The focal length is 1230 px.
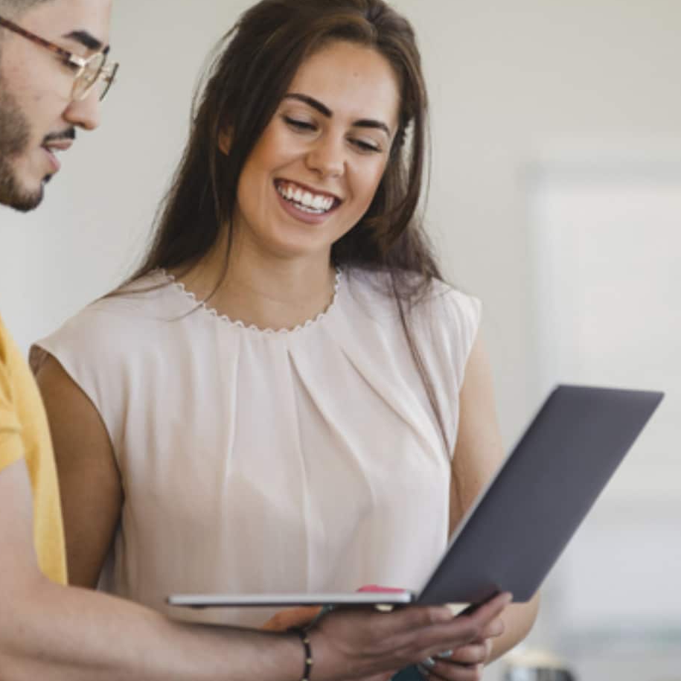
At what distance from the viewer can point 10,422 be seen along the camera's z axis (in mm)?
1017

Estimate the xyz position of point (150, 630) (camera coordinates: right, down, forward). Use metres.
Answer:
(-0.17, 0.26, 1.11)

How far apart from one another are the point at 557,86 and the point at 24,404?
298 cm

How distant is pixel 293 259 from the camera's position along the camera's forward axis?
1.75m

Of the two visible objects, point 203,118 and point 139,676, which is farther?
point 203,118

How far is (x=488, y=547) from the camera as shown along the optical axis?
49.3 inches

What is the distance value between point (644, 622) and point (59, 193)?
216cm

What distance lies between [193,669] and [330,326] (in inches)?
28.7

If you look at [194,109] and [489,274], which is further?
[489,274]

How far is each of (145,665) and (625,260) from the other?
9.81ft

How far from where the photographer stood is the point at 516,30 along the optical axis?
150 inches

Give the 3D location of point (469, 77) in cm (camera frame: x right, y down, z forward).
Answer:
(40, -81, 380)

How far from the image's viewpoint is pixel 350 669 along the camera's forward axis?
1255 mm

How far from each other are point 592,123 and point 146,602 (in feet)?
8.80

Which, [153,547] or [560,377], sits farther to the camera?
[560,377]

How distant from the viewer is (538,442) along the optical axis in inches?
48.0

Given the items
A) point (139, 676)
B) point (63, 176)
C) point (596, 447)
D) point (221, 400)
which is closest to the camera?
point (139, 676)

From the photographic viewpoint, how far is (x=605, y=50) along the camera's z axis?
3853mm

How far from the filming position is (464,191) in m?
3.77

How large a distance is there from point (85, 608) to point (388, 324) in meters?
0.82

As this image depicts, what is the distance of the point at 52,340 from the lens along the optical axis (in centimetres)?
161

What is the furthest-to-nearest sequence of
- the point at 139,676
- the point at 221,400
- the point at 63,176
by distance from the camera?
the point at 63,176 > the point at 221,400 > the point at 139,676

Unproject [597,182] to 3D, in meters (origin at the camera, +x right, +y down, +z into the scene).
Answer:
(0.80, -0.49, 3.83)
